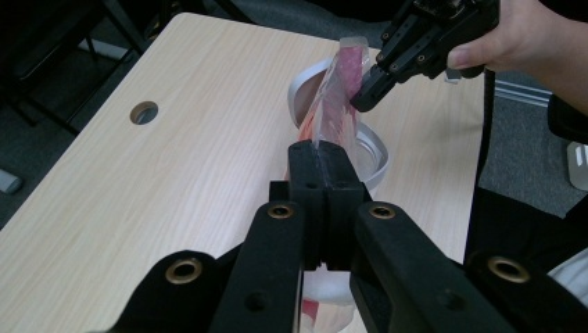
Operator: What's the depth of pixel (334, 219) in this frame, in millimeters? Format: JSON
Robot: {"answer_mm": 87}
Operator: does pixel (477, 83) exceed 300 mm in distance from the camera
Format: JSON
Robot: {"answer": true}
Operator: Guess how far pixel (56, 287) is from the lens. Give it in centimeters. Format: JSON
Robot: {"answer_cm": 38.4}
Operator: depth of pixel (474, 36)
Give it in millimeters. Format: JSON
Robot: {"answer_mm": 250}
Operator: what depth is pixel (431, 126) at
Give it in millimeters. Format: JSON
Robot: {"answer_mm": 443}
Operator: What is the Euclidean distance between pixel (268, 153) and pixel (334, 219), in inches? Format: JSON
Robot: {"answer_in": 14.4}
